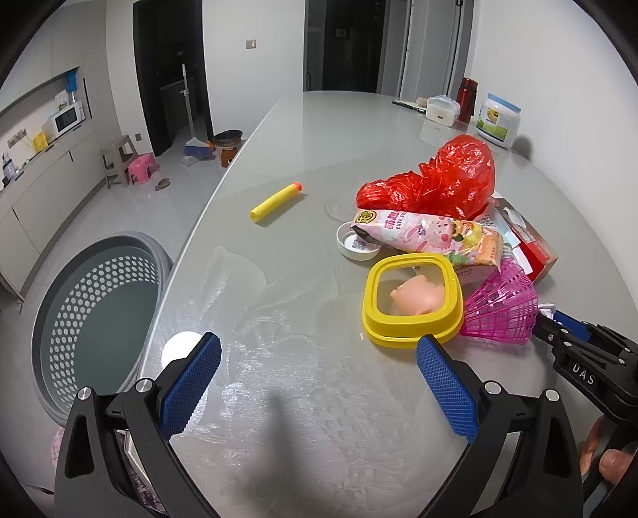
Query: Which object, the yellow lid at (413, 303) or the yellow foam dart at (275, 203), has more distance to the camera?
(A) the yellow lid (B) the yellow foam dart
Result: (B)
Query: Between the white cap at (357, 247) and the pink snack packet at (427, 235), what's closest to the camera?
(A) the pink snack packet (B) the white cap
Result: (A)
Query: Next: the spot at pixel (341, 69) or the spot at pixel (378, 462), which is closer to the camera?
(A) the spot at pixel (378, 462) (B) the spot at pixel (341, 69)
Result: (A)
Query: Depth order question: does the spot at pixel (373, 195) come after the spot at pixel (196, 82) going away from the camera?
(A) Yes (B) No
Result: (B)
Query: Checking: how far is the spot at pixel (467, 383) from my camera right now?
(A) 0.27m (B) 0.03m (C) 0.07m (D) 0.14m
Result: (C)
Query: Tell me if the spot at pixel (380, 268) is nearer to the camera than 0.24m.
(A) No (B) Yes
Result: (B)
